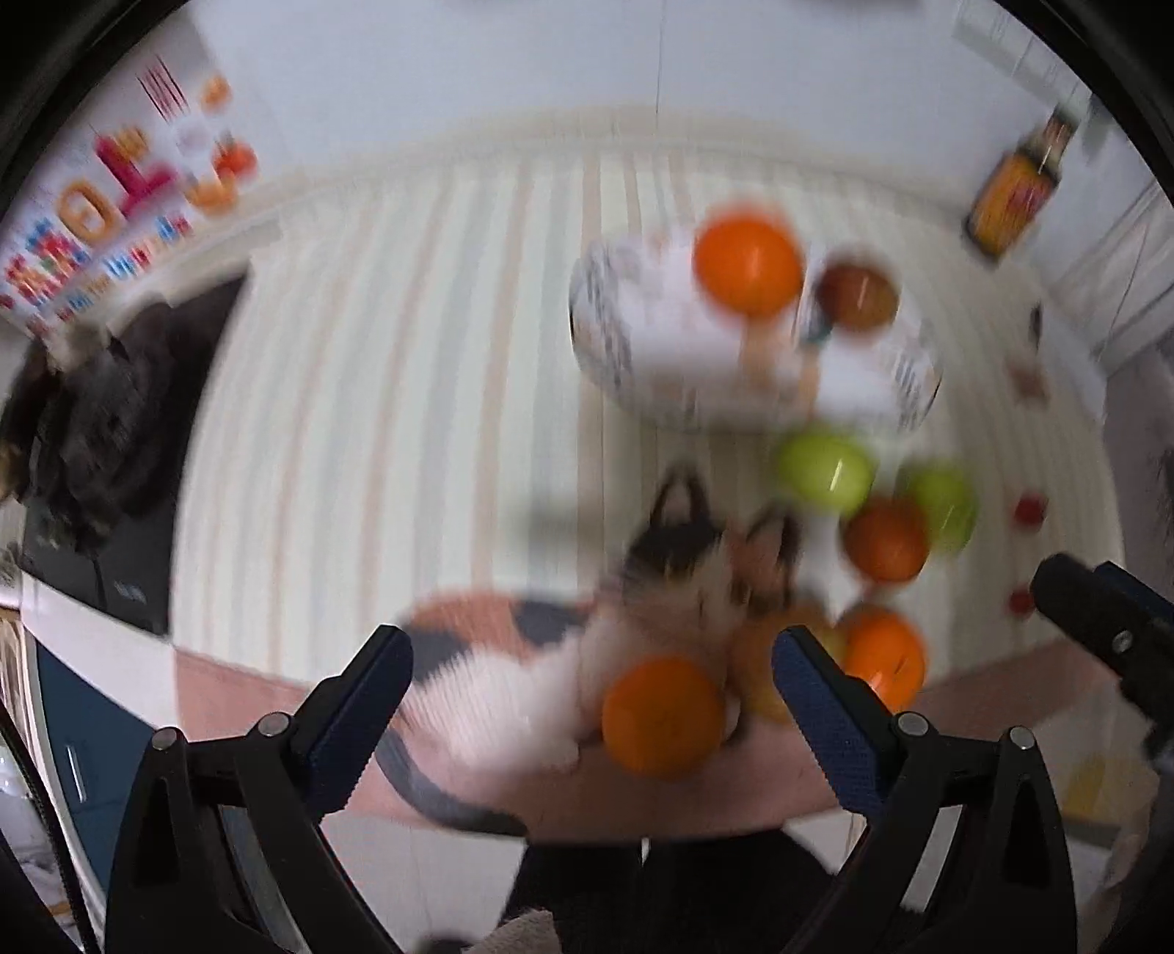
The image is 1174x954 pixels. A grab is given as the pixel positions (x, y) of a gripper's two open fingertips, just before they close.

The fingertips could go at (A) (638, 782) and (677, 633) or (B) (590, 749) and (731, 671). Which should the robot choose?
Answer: A

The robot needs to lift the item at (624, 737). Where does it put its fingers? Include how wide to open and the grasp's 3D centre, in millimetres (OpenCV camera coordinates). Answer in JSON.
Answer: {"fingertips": [[649, 638], [674, 780]], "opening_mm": 84, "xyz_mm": [38, 114, 218]}

